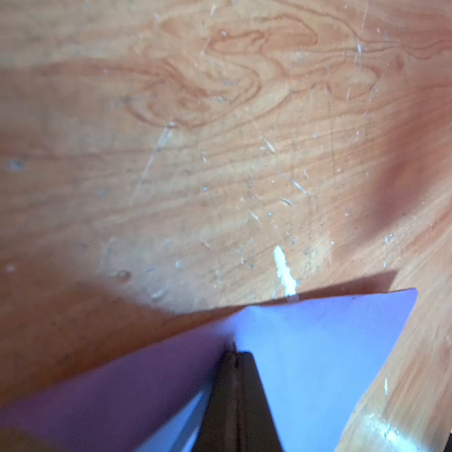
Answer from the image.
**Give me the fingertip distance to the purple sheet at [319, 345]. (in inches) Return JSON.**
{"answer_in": 2}

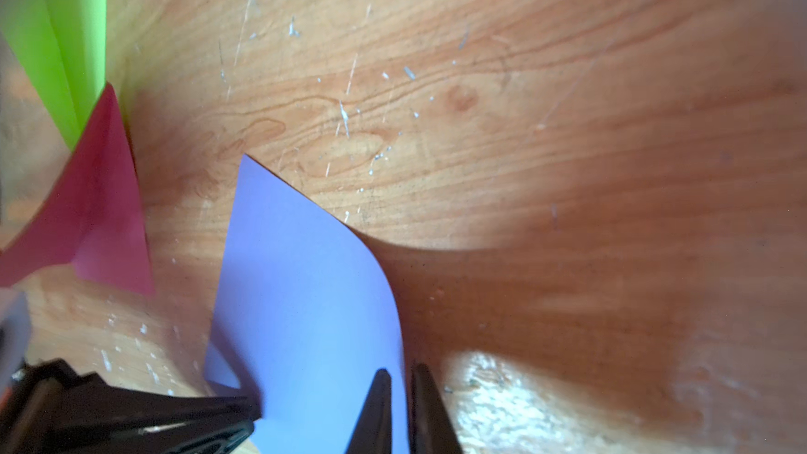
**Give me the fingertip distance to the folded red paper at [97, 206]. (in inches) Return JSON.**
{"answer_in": 12}

